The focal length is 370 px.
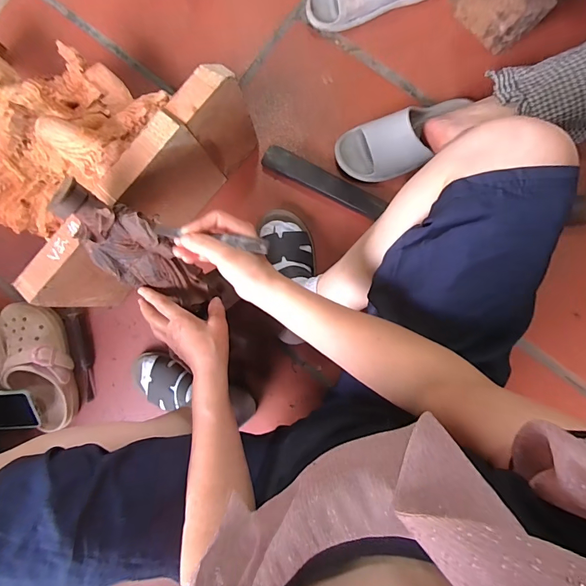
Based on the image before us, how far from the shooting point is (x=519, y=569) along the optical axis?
15.3 centimetres

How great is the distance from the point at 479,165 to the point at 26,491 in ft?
1.757

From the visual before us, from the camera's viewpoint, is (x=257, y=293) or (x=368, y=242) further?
(x=368, y=242)

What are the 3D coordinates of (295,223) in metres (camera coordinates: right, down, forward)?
(0.001, -0.125, 0.661)

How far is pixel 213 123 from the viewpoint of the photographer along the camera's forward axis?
516 mm

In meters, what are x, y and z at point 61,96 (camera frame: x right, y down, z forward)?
(-0.410, -0.349, 0.602)

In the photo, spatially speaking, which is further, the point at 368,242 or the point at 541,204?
the point at 368,242

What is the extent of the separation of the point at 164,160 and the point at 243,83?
1.003 ft

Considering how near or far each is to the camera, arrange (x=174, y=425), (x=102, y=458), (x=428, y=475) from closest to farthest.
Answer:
(x=428, y=475) → (x=102, y=458) → (x=174, y=425)

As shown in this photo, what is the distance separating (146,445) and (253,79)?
0.641 m

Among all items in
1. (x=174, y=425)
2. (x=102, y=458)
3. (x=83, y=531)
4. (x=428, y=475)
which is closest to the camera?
(x=428, y=475)

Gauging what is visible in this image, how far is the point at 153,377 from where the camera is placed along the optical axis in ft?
2.172

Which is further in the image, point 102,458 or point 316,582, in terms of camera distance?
point 102,458

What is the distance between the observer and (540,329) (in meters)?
0.727

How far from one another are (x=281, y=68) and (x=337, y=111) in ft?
0.448

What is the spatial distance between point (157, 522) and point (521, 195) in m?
0.488

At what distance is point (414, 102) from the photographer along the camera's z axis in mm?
678

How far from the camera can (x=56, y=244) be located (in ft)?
1.546

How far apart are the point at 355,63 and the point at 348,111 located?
0.290 feet

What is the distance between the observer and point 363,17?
0.646 meters

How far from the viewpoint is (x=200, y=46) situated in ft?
2.306

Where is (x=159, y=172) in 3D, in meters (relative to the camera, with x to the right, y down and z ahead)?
(-0.187, -0.169, 0.495)

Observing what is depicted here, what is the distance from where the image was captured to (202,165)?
581 millimetres
